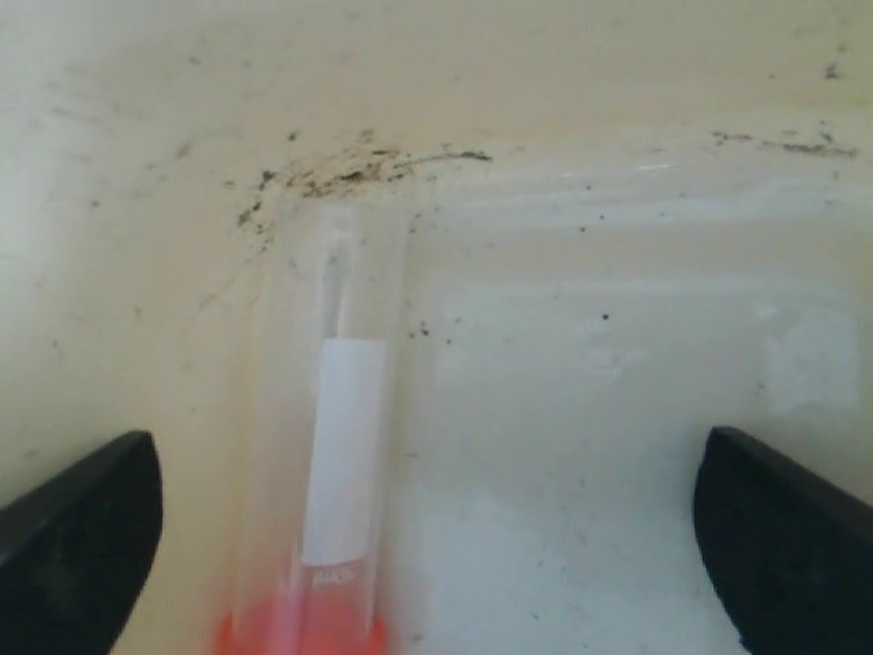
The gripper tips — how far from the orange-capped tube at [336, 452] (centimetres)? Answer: approximately 2.1 cm
